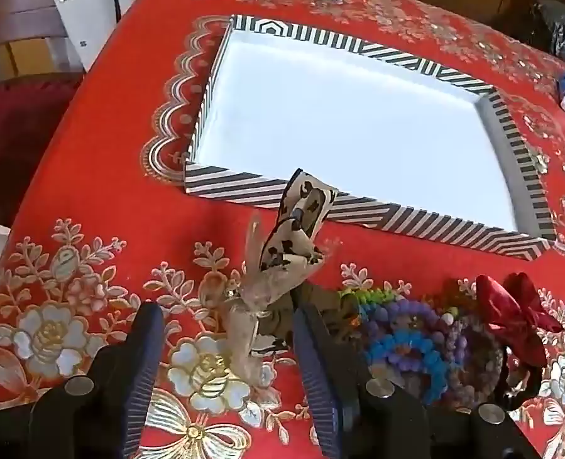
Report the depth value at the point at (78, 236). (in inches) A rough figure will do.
9 inches

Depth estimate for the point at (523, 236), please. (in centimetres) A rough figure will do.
28 centimetres

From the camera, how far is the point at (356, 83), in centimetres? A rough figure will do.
39 centimetres

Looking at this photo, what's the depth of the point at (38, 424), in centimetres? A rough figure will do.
6 centimetres

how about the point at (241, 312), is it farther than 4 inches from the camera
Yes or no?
Yes

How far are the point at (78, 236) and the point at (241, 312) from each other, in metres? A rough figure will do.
0.13 metres

